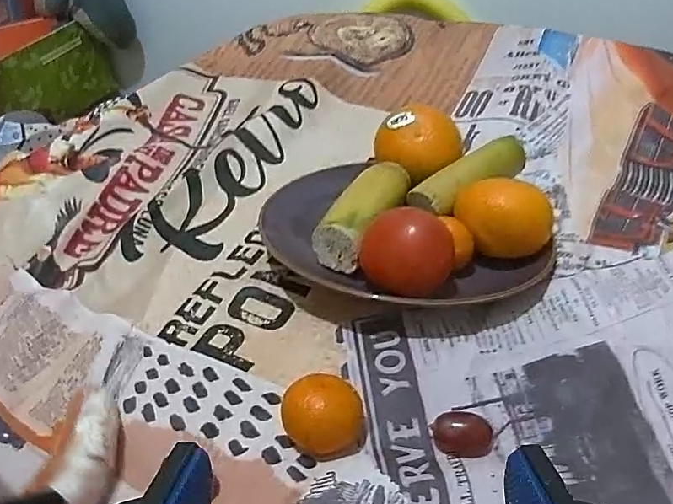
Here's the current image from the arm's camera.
[request] Ranked by vertical place in the image, with rank 1 nearest the top edge, which of the red tomato at pixel (405, 244) or the small orange at pixel (419, 138) has the lower-numbered rank?
A: the small orange B: the red tomato
[reply] A
[request] With y pointing up, when moving the mouse from the red tomato at pixel (405, 244) to the small orange at pixel (419, 138), is the vertical offset negative or positive?
A: positive B: negative
[reply] A
